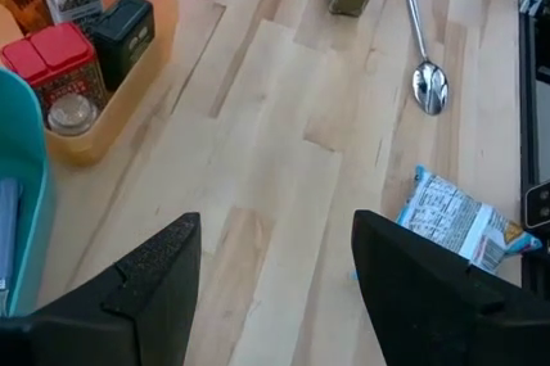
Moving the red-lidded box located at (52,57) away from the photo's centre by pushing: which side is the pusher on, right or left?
right
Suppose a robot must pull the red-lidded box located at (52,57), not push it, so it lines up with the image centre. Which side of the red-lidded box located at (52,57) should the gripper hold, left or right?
right
